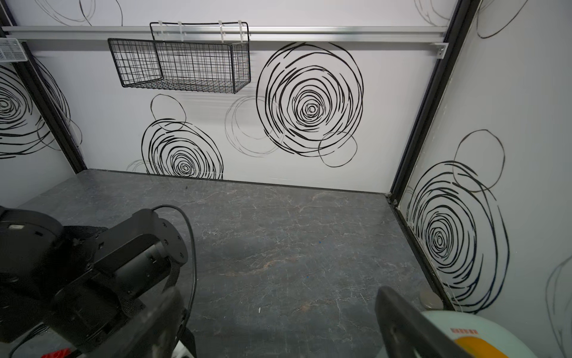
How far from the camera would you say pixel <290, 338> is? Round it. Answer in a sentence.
The camera is 33 cm from pixel <290, 338>.
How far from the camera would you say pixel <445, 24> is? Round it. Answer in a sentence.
The camera is 47 cm from pixel <445, 24>.
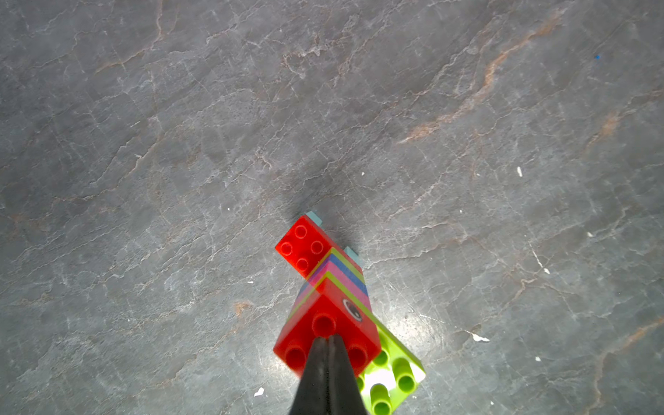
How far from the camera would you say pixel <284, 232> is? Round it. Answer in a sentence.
The camera is 24 cm from pixel <284, 232>.
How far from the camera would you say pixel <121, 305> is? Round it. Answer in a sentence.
The camera is 26 cm from pixel <121, 305>.
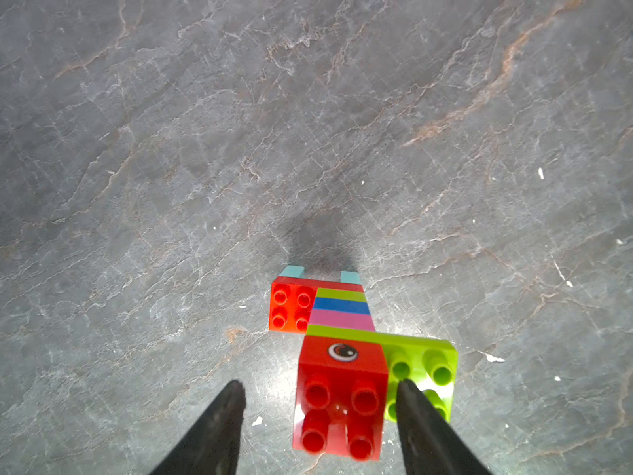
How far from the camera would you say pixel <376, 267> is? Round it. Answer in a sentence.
The camera is 23 cm from pixel <376, 267>.
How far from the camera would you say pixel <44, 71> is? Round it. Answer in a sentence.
The camera is 24 cm from pixel <44, 71>.
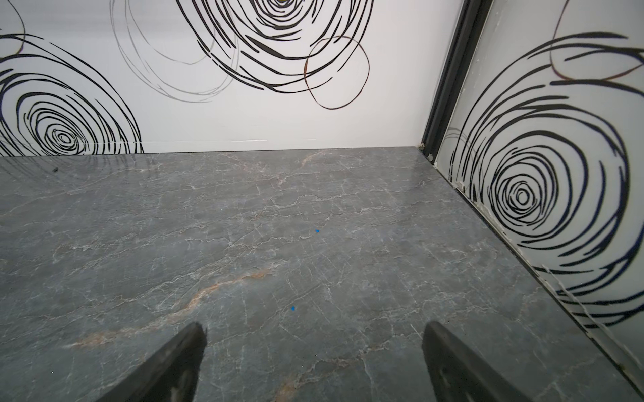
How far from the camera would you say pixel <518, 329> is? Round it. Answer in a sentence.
The camera is 20 cm from pixel <518, 329>.
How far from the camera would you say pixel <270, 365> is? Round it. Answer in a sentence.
The camera is 17 cm from pixel <270, 365>.
